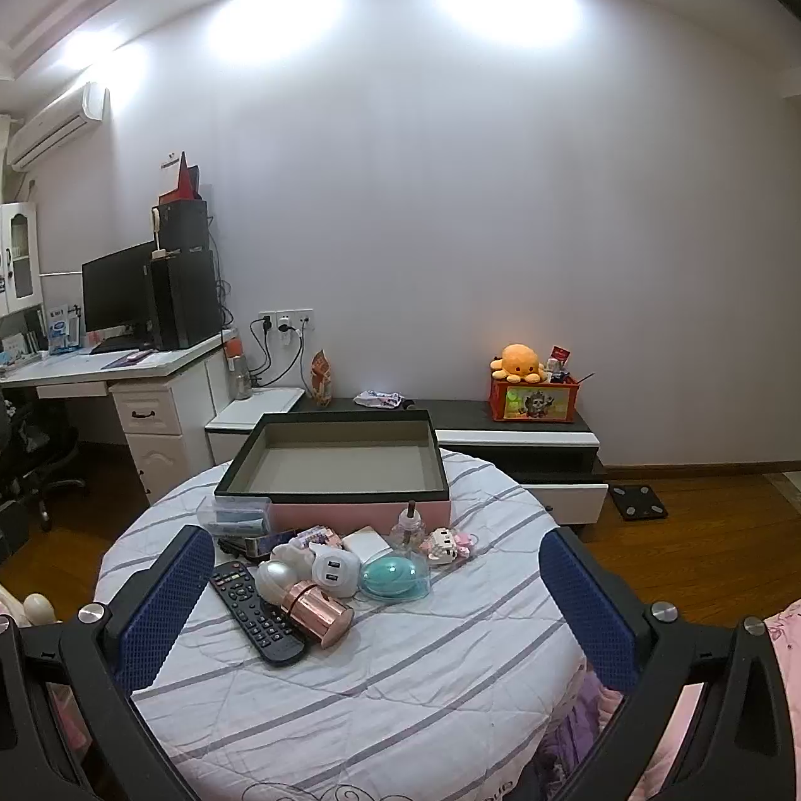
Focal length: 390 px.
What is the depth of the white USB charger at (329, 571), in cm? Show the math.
Real size ≈ 4.6 cm
Endpoints: (311, 571), (360, 572)
Size in the image = √((360 - 311)² + (572 - 571)²) = 49 px
Depth = focal length × real size / size in the image = 390 × 4.6 / 49 = 36.6 cm
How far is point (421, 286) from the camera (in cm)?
146.1
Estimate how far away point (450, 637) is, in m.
0.307
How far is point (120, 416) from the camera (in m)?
1.246
